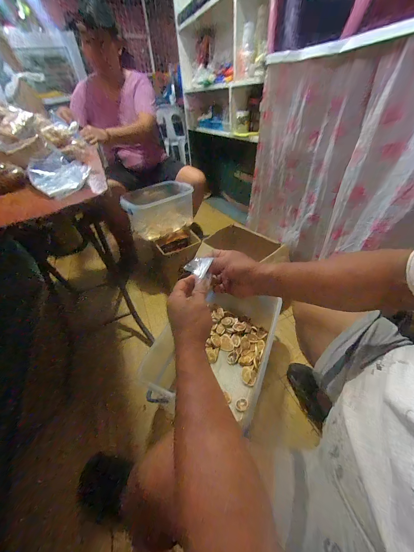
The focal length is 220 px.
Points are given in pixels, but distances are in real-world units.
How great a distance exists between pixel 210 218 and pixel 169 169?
2.673 ft

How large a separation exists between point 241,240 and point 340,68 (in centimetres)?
67.5

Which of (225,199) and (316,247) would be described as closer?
(316,247)

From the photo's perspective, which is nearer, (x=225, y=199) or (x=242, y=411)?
(x=242, y=411)

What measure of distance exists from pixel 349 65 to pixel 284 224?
607 millimetres

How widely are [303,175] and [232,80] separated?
0.809 metres

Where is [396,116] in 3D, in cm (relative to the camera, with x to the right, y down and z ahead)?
(44.5, -37.5, 51.0)

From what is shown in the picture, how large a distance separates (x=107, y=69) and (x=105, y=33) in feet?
0.501

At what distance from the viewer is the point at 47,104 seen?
1.342 m

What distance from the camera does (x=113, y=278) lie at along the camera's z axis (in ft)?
3.621

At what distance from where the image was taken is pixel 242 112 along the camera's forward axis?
1.271 meters

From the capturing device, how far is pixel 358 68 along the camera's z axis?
60.9 cm

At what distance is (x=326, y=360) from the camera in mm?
500

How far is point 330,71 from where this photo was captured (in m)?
0.672

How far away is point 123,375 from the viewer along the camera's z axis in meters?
0.868

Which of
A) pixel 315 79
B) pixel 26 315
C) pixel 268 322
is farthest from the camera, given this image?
pixel 268 322

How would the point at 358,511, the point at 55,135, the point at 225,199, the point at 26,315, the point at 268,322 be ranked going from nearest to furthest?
the point at 358,511, the point at 55,135, the point at 26,315, the point at 268,322, the point at 225,199

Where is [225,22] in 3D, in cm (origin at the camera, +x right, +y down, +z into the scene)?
(11.7, -159.1, 136.3)

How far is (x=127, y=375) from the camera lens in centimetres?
87.3

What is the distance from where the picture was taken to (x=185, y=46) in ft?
5.047

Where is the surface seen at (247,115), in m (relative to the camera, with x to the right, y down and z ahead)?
(0.238, -0.947, 1.283)

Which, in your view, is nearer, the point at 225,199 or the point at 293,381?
the point at 293,381

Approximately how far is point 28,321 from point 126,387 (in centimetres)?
44.3
